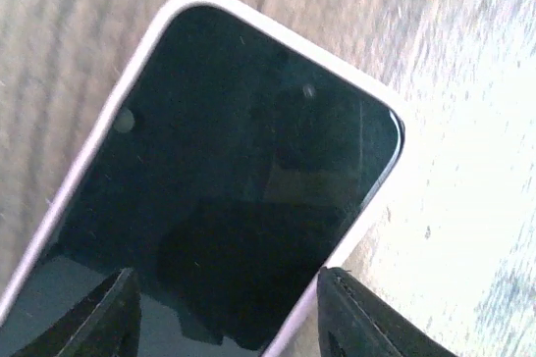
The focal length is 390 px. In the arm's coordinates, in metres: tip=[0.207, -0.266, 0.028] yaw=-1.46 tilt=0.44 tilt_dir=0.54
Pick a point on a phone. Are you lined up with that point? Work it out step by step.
Phone: pixel (227, 175)
Going straight down, the gripper lands at: (236, 275)
Offset right in the image ≈ -0.002 m
Offset up in the image ≈ 0.028 m
Image right, in the arm's axes = (cos(yaw), sin(yaw)) = (cos(-1.46), sin(-1.46)) = (0.111, -0.994)
Image up, in the arm's axes = (-sin(yaw), cos(yaw)) = (0.994, 0.111)
Move = offset right × image right + offset up × image up = -0.002 × (0.111, -0.994) + 0.028 × (0.994, 0.111) = (0.028, 0.005) m
Goal = tip + move = (0.207, -0.266) + (0.028, 0.005) = (0.235, -0.261) m
Length of the move = √(0.028² + 0.005²) = 0.028 m
Lined up (within 0.02 m)? 0.028 ≥ 0.02, so no
